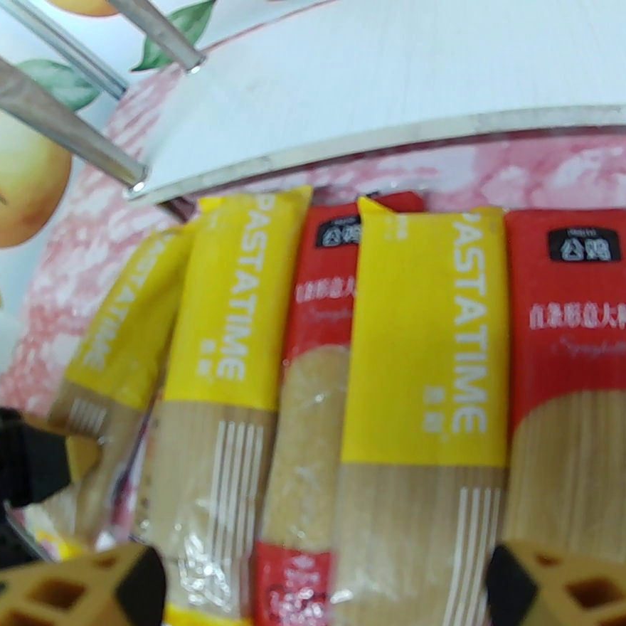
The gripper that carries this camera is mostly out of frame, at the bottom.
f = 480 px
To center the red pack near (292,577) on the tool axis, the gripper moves 19 mm to the left and 125 mm down.
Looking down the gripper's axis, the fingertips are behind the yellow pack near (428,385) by 132 mm.
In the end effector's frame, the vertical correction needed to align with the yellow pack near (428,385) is 35 mm down.
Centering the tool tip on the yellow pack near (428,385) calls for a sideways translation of 47 mm to the right.
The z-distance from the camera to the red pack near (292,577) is 224 mm.
